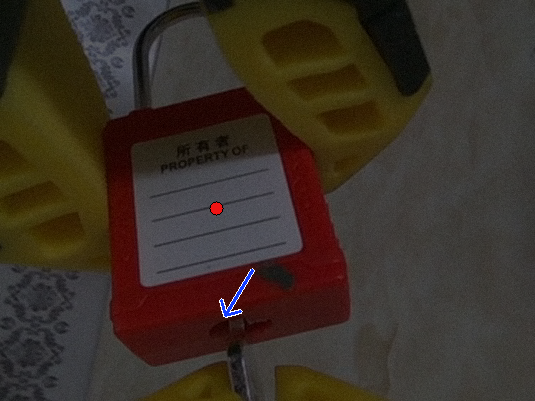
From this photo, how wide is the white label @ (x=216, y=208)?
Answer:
roughly 27 mm
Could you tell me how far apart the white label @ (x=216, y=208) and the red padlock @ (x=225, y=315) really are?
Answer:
roughly 18 mm
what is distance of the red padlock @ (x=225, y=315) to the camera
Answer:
roughly 90 mm
